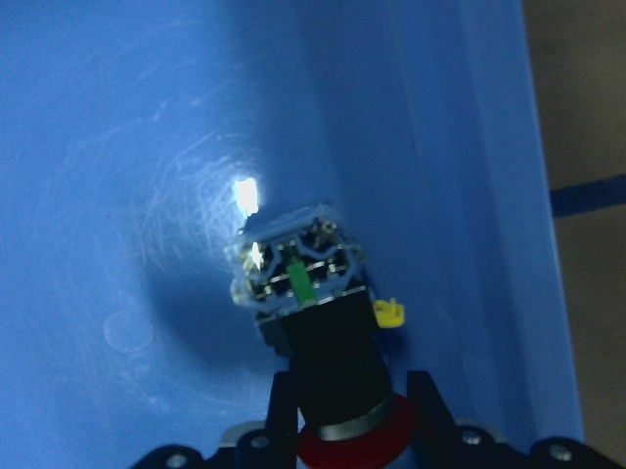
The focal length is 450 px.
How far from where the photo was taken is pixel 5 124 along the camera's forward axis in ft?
0.44

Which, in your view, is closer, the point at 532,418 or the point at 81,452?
the point at 532,418

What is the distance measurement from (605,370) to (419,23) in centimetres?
14.1

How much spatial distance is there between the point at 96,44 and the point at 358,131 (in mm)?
81

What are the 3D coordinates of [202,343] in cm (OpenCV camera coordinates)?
(-3.9, 3.7, 15.5)

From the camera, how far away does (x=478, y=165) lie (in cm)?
12.3

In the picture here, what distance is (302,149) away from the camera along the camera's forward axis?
0.465 ft

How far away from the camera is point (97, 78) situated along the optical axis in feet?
0.44

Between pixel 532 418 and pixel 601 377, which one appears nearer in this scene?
pixel 532 418

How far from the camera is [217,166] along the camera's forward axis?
142 millimetres

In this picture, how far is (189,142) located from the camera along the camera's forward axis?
140 mm

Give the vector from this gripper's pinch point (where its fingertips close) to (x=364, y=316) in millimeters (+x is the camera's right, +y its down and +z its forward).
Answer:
(1, -35, -31)

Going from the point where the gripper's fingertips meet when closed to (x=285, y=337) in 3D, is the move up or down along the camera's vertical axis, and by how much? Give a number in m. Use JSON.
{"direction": "up", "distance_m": 0.028}

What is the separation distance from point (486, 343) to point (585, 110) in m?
0.08

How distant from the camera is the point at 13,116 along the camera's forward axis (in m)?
0.14

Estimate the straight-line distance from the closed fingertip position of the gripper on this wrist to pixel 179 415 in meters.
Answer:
0.06

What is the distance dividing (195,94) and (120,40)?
2.5 cm

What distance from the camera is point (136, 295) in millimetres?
150

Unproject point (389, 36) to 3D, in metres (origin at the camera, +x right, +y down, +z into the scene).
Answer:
(0.022, -0.059, 0.134)

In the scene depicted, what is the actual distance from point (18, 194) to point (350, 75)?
0.11 m

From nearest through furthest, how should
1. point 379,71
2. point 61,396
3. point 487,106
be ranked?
point 487,106 → point 379,71 → point 61,396

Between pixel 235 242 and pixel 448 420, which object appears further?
pixel 235 242

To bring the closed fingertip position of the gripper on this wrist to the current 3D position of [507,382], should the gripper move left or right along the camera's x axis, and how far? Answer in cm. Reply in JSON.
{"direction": "right", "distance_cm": 4.8}

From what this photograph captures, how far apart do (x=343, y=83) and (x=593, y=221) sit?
0.10 metres

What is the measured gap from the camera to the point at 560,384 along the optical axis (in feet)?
0.44

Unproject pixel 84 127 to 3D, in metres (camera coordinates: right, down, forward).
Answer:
(-0.070, -0.033, 0.137)

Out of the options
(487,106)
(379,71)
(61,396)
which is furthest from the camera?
(61,396)
